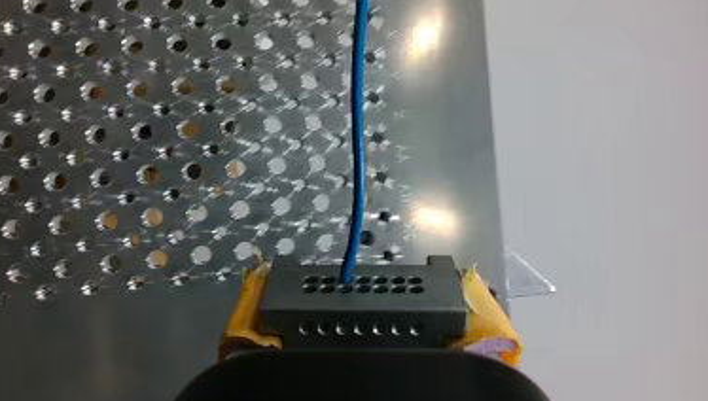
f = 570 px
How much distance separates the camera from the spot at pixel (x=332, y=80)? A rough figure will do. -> About 0.28 metres from the camera.
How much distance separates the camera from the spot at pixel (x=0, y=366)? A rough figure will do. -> About 0.26 metres from the camera.
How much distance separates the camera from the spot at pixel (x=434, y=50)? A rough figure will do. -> About 0.29 metres from the camera.
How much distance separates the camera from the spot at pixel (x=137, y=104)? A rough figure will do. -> About 0.27 metres from the camera.
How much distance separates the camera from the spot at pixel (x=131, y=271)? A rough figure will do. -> About 0.27 metres from the camera.
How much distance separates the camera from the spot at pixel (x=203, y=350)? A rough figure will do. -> About 0.27 metres from the camera.
